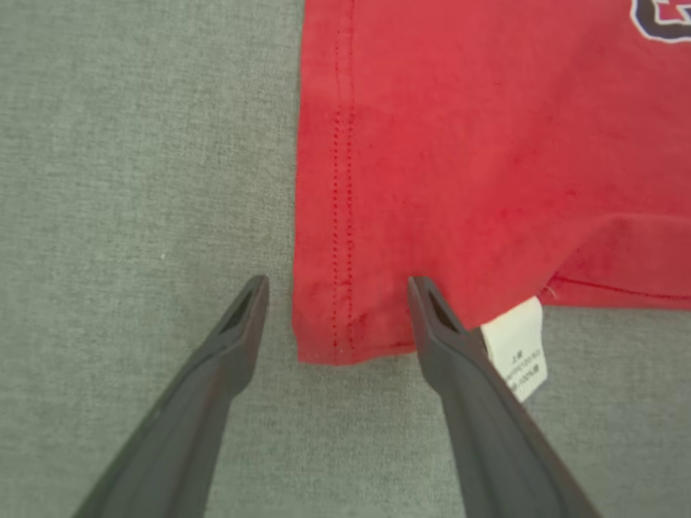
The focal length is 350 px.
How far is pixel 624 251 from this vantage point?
123 mm

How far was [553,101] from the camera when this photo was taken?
0.426ft

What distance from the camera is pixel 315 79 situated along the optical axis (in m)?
0.11

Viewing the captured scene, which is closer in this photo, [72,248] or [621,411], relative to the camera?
[72,248]

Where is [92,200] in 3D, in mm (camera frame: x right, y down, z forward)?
(-76, -18, 102)

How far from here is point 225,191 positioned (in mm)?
108

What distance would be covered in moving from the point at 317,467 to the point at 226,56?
0.13 metres

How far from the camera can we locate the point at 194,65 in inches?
4.42

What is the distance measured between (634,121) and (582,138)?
0.03 metres

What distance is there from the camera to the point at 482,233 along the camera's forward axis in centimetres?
11.9

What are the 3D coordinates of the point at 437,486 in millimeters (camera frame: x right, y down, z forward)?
(28, 70, 110)

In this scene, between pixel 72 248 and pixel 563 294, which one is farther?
pixel 563 294

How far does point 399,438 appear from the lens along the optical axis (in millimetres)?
109

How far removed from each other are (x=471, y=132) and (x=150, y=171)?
0.11 meters

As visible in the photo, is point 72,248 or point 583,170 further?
point 583,170

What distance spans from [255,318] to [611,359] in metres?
0.12

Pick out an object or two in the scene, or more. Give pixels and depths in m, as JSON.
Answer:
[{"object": "white care label", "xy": [518, 346], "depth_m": 0.115}]

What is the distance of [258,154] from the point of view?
11.1 cm
